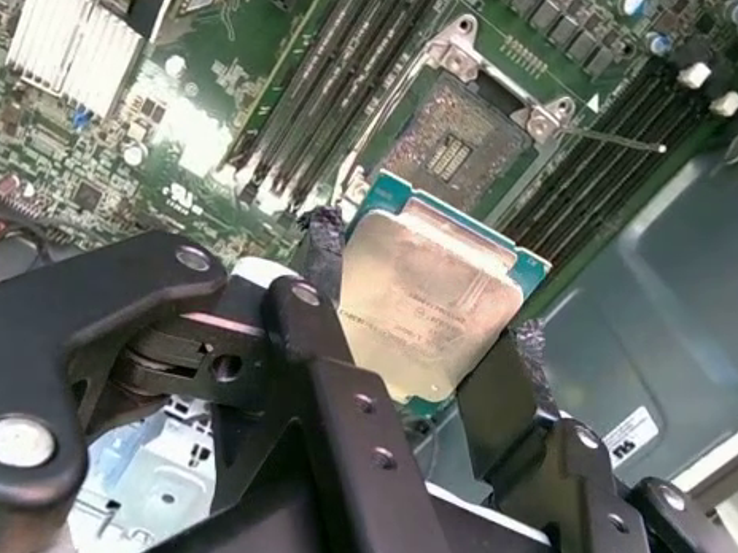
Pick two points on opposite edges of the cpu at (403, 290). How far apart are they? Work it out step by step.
True size ≈ 4.1 cm
Opposite edges: (342, 255), (492, 342)
Size in the image = √((492 - 342)² + (342 - 255)²) = 173 px
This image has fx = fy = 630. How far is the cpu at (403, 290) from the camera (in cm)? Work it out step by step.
Depth = focal length · true size / size in the image = 630 · 4.1 / 173 = 14.9 cm
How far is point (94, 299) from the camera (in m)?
0.083
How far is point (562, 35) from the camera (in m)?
0.256
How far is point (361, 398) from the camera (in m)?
0.088
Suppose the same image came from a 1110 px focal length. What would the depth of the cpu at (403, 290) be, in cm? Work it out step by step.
Depth = focal length · true size / size in the image = 1110 · 4.1 / 173 = 26.3 cm
